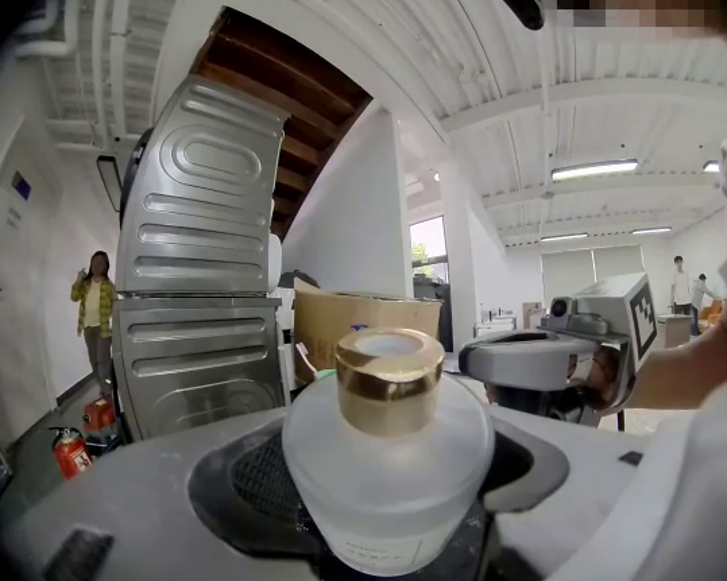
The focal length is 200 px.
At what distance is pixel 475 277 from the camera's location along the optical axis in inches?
69.69

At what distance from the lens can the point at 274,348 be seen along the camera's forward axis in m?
0.680

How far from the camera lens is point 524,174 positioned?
2.290 m

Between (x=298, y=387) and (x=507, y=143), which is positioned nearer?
(x=298, y=387)

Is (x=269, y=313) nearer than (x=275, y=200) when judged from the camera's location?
Yes

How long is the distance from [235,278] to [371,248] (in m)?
1.007

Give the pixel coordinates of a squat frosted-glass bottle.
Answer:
(387, 476)

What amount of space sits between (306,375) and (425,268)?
472.9 centimetres

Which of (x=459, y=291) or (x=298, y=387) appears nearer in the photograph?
(x=298, y=387)

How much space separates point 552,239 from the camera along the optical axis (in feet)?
12.985

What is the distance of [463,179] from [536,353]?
2.396m

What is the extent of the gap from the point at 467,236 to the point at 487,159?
1418 millimetres

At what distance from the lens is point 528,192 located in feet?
8.455

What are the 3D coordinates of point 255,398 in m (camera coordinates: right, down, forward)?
(-0.374, 0.360, 0.604)

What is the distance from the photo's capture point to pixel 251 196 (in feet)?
2.179

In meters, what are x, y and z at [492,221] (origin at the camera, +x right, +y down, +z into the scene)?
(2.788, -1.548, 3.823)

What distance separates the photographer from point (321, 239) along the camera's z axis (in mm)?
1870

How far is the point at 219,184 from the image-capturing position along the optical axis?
1.899 feet
